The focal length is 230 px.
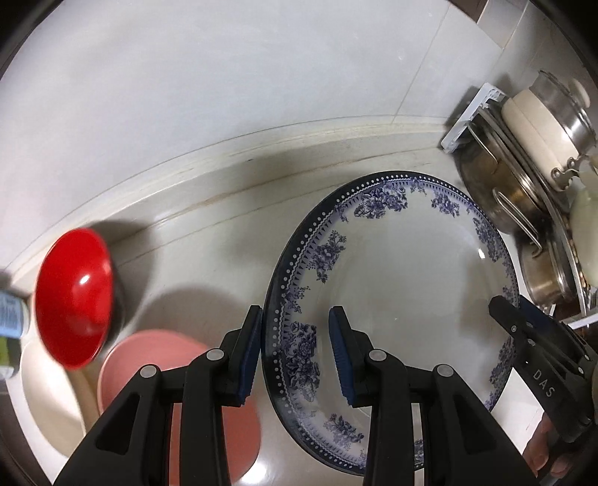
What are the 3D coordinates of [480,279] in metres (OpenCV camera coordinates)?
(0.149, 0.020, 0.140)

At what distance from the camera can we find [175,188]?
182 millimetres

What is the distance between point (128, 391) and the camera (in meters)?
0.051

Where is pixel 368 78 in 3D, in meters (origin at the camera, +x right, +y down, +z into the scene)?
(0.070, -0.171, 0.167)

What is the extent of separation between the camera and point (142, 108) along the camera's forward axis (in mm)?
109

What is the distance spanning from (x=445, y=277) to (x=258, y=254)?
161mm

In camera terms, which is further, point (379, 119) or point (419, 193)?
point (379, 119)

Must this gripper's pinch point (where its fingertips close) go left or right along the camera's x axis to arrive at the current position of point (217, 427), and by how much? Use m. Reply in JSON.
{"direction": "left", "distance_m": 0.022}

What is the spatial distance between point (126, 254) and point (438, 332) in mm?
288

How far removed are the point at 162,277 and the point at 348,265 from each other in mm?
169

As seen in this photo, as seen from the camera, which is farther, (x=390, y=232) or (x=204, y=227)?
(x=204, y=227)

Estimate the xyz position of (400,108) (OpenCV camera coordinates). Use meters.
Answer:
(0.130, -0.183, 0.224)

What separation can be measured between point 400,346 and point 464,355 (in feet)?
0.214

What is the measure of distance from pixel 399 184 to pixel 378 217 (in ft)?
0.101

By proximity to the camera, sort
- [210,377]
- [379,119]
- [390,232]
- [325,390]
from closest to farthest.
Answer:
[210,377], [325,390], [390,232], [379,119]

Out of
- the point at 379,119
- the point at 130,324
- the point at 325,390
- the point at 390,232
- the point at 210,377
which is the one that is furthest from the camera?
the point at 379,119

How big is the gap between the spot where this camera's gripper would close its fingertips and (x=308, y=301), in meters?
0.018

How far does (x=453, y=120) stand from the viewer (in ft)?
0.905

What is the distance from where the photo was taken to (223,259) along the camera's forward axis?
205mm

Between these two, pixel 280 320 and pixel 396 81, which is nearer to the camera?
pixel 280 320

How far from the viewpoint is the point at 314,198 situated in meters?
0.242

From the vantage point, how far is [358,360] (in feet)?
0.248

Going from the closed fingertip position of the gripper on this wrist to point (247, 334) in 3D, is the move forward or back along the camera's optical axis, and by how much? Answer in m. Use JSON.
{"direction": "back", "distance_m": 0.039}

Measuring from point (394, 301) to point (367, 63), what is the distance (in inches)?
8.04

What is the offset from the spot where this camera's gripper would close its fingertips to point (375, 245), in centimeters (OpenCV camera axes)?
(4.9, -4.0, 0.5)

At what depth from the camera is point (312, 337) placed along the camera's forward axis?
11.4 cm

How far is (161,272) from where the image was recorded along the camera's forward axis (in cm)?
19.2
